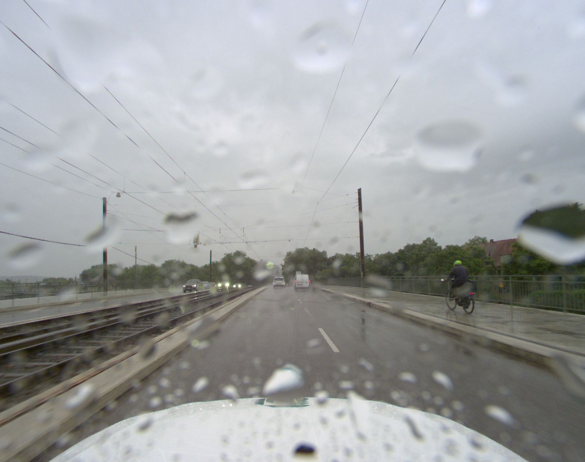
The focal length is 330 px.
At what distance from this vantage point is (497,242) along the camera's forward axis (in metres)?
77.3

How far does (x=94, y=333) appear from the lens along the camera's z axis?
26.6 ft

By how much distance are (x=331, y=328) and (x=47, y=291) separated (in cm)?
2888

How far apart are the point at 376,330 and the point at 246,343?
370 cm

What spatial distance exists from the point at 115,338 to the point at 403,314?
31.2 ft

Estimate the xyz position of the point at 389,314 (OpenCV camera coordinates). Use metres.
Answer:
(3.82, 3.32, 12.94)

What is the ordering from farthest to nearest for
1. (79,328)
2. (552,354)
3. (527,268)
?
(527,268), (79,328), (552,354)

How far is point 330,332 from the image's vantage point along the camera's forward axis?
28.2 ft

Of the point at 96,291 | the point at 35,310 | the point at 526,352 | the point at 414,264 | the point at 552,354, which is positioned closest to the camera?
the point at 552,354

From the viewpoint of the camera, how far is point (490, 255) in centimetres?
6829

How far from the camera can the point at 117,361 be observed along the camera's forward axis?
502cm

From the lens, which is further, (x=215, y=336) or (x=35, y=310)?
(x=35, y=310)

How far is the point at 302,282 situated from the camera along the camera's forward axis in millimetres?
33813

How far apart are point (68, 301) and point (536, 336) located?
27662mm

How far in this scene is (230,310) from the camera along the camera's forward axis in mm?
13000

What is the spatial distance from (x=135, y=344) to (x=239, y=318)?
16.2 feet

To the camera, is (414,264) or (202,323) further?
(414,264)

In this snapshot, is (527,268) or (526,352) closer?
(526,352)

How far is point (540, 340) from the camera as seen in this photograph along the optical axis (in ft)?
21.0

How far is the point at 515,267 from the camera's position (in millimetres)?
60826

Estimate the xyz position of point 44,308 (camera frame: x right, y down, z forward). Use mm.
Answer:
(-16709, 5162, 20678)

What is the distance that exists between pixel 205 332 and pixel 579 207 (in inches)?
3752

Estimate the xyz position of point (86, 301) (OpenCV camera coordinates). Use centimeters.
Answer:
(-1684, 566, 2532)
